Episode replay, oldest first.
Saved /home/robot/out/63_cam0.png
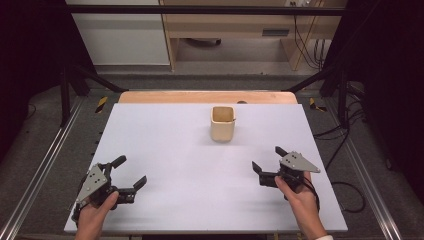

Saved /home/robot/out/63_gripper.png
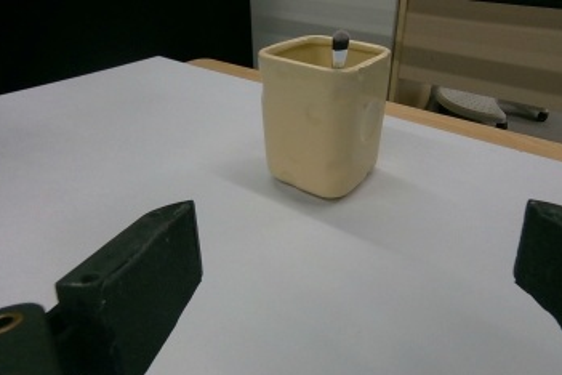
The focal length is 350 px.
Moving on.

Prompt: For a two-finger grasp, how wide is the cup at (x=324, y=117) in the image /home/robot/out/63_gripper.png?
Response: 9.6cm.

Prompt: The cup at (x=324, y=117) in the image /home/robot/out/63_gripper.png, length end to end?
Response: 13.9cm.

